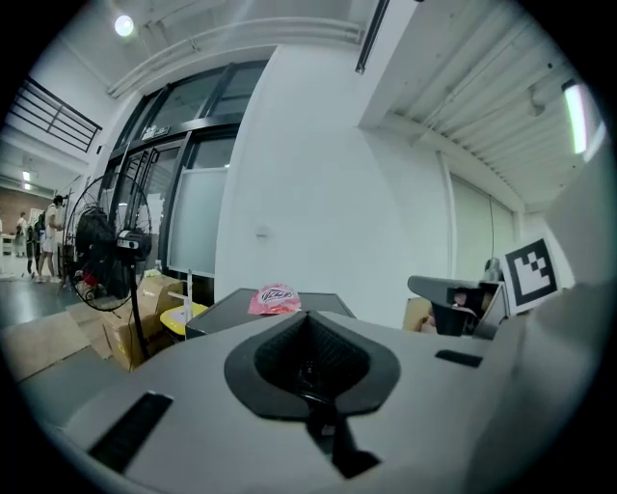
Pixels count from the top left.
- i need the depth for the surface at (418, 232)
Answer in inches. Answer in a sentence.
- The distance between the lens and the surface at (418, 232) is 47.3 inches.
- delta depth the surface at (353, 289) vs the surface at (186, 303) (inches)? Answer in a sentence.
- The surface at (353, 289) is more remote from the camera than the surface at (186, 303) by 20.0 inches.
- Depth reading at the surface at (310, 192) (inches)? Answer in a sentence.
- The distance between the lens and the surface at (310, 192) is 45.3 inches.
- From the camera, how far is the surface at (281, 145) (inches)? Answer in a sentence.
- From the viewpoint of this photo, the surface at (281, 145) is 45.5 inches away.
